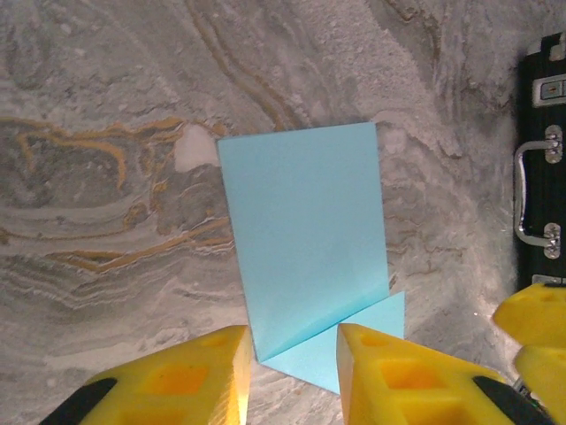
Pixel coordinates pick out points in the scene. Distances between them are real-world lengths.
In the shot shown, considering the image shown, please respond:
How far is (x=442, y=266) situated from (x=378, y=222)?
9.3 centimetres

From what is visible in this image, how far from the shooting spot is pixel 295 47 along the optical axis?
0.530 feet

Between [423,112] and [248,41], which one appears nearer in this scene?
[248,41]

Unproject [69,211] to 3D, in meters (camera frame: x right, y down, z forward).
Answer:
(-0.068, -0.001, 0.107)

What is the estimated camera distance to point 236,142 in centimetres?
14.4

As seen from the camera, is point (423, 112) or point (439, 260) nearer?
point (423, 112)

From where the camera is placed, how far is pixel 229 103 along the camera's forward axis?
0.141 metres

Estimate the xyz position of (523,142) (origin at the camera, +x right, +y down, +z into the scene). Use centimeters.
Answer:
(24.1, -7.1, 35.0)

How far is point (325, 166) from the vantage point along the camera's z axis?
17.8 cm

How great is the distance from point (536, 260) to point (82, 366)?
0.406m

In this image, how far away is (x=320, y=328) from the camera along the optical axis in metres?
0.182

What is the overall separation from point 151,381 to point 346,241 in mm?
139

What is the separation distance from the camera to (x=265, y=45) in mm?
151

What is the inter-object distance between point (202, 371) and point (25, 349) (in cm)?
6.8

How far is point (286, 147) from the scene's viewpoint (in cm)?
16.0

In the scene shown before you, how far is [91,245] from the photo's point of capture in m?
0.111

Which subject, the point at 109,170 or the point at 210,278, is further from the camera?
the point at 210,278

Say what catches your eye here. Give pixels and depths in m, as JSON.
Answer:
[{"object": "paper", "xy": [305, 230], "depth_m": 0.171}]
